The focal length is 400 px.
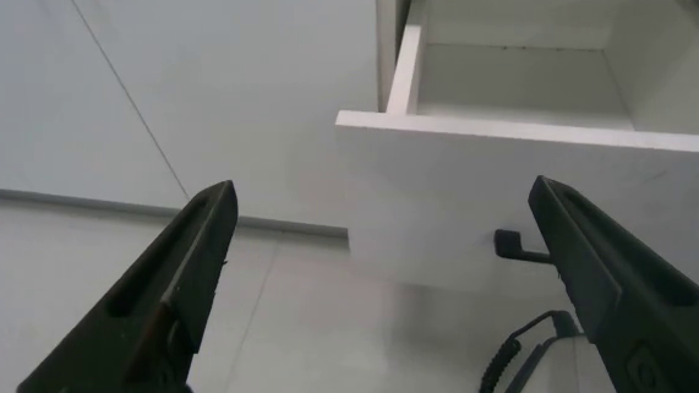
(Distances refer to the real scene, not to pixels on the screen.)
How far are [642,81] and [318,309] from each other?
60.4 centimetres

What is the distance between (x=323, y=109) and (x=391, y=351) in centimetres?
42.6

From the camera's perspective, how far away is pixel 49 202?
967 mm

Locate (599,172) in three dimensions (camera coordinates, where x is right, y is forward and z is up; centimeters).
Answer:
(17.2, 27.0, 1.7)

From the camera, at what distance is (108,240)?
34.97 inches

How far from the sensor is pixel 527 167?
28.0 cm

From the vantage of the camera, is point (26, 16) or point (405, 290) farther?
point (405, 290)

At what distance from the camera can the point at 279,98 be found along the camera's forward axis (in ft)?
1.730

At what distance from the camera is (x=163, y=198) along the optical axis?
77.0 cm

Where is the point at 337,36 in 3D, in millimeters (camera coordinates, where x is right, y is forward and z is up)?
(-14, 444, 177)

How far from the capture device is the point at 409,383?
64.4 centimetres

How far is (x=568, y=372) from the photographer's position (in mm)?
642

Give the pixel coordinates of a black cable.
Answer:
(495, 372)

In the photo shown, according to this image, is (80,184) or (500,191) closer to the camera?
(500,191)

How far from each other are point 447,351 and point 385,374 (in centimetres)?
11.5

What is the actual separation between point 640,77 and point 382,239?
40.9 centimetres

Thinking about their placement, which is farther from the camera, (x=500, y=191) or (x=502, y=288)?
(x=502, y=288)

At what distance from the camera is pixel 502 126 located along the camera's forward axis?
271 millimetres
